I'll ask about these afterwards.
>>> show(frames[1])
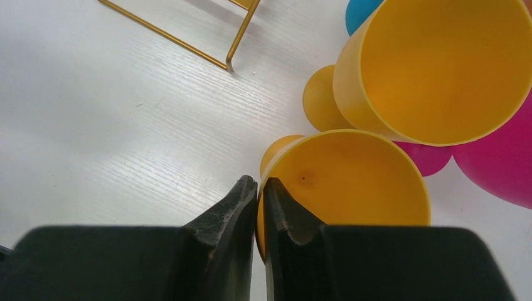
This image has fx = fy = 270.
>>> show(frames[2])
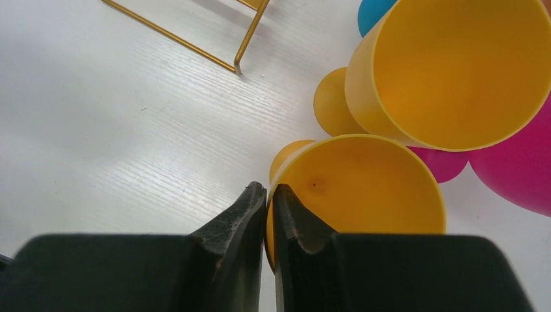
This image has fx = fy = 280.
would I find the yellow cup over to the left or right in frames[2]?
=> Right
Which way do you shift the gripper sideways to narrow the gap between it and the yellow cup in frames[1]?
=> Right
